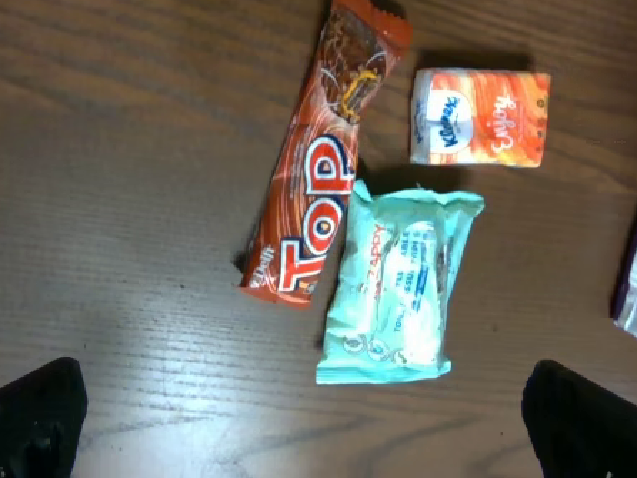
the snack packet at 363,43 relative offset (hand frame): 32 mm right, 50 mm up, 181 mm forward.
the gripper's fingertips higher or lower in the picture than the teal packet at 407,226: Lower.
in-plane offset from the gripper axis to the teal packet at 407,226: 59 mm right, 42 mm down.
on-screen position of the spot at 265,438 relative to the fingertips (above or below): Below.
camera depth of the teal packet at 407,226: 255 mm.
